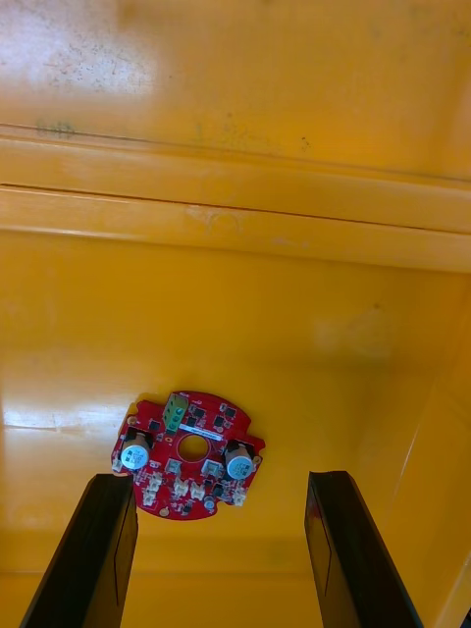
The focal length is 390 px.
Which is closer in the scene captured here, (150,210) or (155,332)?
(150,210)

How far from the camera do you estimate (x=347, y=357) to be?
0.772 ft

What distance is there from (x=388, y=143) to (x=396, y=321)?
3.93 inches

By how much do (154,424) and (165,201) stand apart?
0.15m

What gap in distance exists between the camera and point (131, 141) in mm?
184

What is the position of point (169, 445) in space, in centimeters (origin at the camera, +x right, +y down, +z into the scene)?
(-3.5, 8.8, 23.9)

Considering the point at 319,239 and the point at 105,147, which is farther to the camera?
the point at 105,147

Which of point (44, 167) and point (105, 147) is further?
point (105, 147)

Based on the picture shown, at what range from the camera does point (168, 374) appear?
0.23m

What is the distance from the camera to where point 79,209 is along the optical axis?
0.433ft

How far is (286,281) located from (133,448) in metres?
0.13

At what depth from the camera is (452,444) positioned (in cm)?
23.3

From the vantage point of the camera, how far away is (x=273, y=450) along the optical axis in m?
0.26

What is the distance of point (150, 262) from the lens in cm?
20.6

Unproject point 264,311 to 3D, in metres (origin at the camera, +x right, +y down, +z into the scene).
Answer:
(0.022, 0.004, 0.221)

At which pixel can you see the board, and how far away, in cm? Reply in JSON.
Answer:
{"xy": [188, 454], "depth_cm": 24.6}

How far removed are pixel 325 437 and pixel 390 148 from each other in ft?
0.59

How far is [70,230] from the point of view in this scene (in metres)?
0.14
